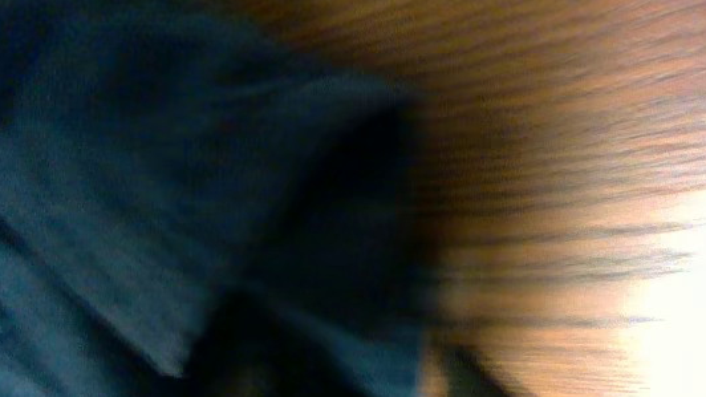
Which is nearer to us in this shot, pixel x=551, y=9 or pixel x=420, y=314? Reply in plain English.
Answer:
Pixel x=551, y=9 is closest.
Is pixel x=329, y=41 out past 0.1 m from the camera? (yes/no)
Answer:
No
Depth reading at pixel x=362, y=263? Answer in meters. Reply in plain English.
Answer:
About 0.087 m from the camera.
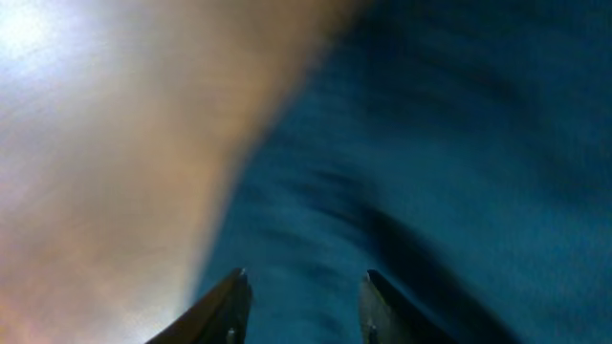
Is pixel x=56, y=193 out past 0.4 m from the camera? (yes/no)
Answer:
No
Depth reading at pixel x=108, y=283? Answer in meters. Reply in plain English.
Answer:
About 0.189 m from the camera.
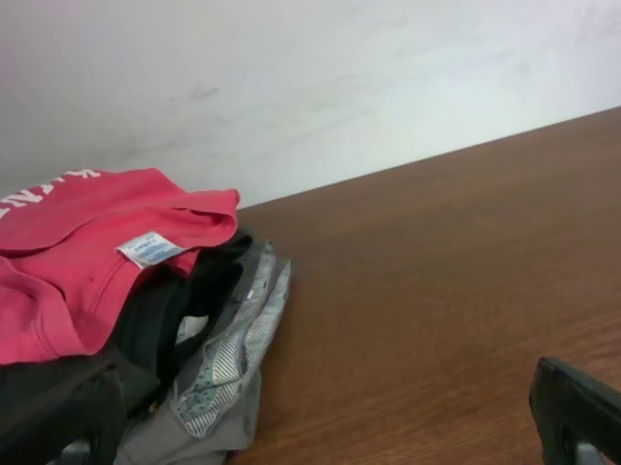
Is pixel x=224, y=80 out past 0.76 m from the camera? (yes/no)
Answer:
No
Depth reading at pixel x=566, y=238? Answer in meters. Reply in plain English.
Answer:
About 0.391 m from the camera.
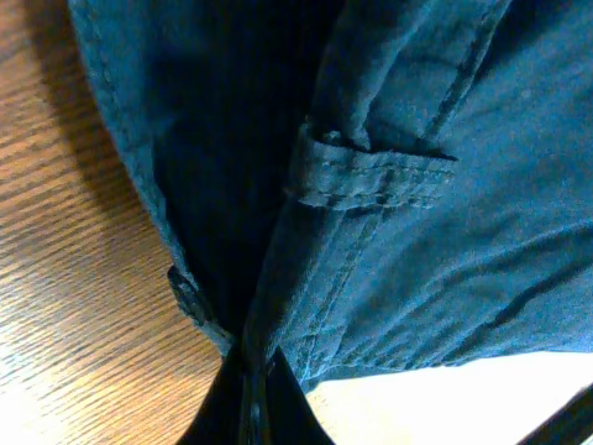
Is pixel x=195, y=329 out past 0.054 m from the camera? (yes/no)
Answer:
Yes
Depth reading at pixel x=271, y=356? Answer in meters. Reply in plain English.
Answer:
About 0.084 m from the camera.
